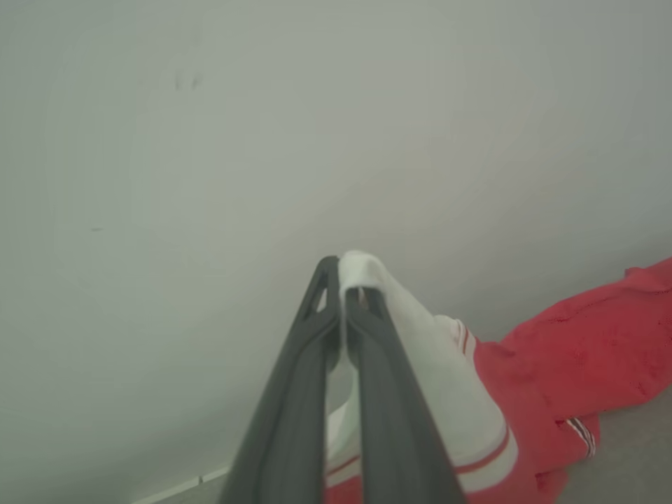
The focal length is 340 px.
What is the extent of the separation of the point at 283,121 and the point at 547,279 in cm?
37.5

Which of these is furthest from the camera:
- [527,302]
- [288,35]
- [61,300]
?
[527,302]

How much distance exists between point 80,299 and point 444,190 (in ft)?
1.184

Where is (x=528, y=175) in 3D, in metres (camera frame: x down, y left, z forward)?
(-0.084, -0.210, 0.354)

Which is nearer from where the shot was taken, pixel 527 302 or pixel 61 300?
pixel 61 300

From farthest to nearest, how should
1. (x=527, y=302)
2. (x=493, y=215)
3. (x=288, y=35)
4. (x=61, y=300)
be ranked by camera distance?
(x=527, y=302), (x=493, y=215), (x=61, y=300), (x=288, y=35)

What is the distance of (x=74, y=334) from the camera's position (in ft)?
1.111

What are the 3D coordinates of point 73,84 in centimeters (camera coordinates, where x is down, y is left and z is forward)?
(-12.3, 19.2, 25.2)

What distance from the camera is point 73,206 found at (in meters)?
0.289

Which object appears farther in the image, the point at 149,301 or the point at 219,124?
the point at 149,301

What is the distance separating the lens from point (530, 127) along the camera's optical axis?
1.083 ft

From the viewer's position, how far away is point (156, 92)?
10.35 inches

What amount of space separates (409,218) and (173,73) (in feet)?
0.788

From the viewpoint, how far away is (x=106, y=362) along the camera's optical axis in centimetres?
35.8

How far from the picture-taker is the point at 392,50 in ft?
0.914

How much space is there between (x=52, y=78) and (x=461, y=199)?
14.17 inches

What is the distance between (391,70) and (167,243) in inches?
9.79

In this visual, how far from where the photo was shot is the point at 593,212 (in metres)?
0.394

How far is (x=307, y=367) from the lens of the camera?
2.71 inches

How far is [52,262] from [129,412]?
187 millimetres

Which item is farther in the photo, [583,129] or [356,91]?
[583,129]

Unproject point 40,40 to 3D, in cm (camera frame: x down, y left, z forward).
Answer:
(-14.8, 20.7, 23.7)

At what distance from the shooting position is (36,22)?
9.15 inches
